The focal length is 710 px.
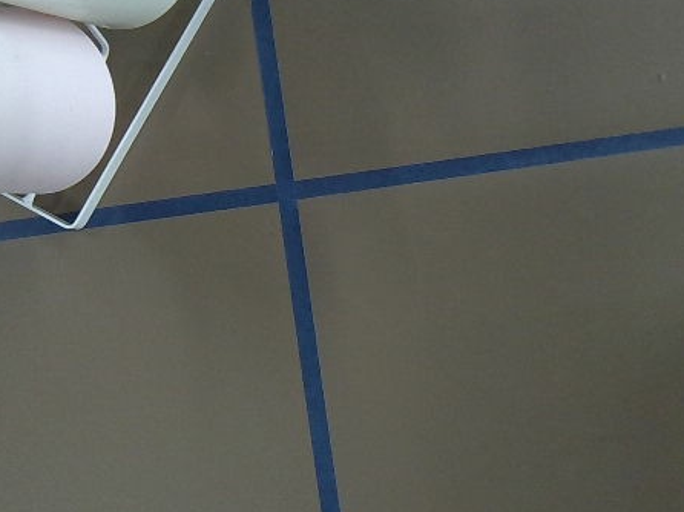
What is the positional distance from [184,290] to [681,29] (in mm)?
297

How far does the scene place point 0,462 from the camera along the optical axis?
371 mm

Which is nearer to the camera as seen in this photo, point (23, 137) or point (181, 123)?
point (23, 137)

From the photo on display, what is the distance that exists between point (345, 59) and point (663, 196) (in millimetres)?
183

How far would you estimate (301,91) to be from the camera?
375 millimetres

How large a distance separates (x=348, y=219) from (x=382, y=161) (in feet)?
0.12

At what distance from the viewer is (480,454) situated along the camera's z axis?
381 millimetres

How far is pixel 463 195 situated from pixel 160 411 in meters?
0.20

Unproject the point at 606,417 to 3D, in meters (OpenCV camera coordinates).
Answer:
(0.139, 0.085, 0.383)

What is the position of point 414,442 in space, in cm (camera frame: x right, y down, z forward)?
(3.8, 9.8, 37.9)

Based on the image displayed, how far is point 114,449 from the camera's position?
374 mm

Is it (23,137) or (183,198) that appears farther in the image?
(183,198)

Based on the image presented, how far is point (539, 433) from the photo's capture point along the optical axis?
1.252 feet

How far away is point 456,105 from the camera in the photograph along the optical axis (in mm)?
379

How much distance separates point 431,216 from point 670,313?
0.14 m

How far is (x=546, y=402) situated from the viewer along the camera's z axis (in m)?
0.38

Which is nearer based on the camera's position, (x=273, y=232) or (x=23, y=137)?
(x=23, y=137)

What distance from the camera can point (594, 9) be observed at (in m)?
0.38

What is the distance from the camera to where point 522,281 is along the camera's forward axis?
0.38 m

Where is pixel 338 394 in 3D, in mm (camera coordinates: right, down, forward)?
(-2, 73, 378)
